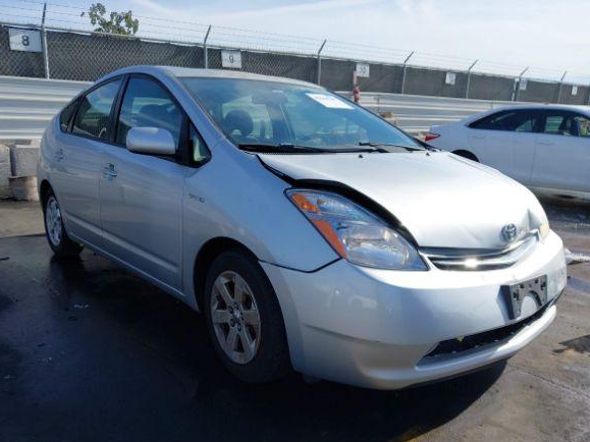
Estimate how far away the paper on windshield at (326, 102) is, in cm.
396.7
